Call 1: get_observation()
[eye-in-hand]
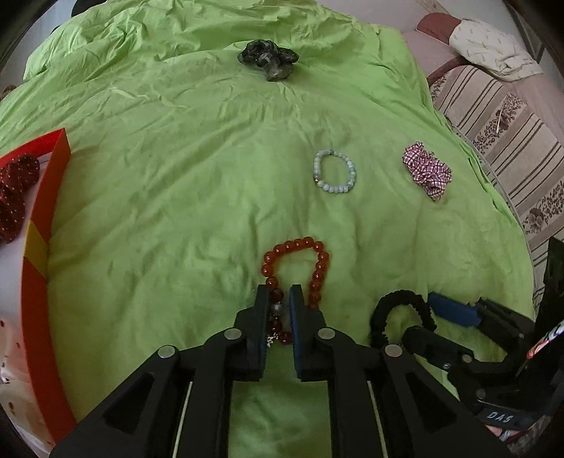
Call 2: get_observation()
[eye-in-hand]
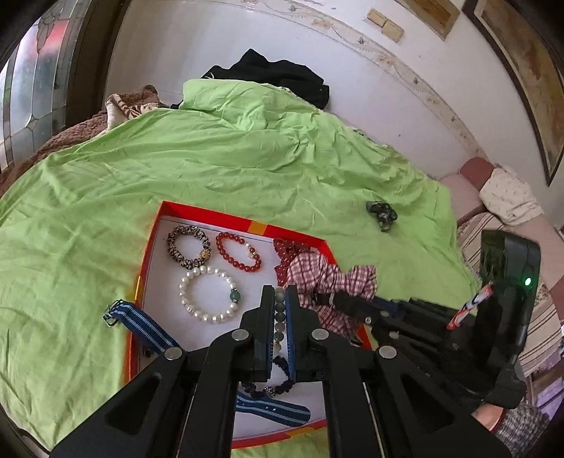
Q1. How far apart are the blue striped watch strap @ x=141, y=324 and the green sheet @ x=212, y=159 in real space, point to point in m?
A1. 0.360 m

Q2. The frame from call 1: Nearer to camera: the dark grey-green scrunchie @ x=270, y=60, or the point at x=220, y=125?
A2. the point at x=220, y=125

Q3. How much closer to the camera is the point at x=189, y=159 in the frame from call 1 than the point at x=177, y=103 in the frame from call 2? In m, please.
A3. 0.579 m

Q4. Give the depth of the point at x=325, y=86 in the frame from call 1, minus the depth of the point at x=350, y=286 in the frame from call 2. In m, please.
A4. 0.163 m

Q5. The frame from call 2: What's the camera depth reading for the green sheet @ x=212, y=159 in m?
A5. 0.412 m

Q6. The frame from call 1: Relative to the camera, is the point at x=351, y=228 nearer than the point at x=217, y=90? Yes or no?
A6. yes

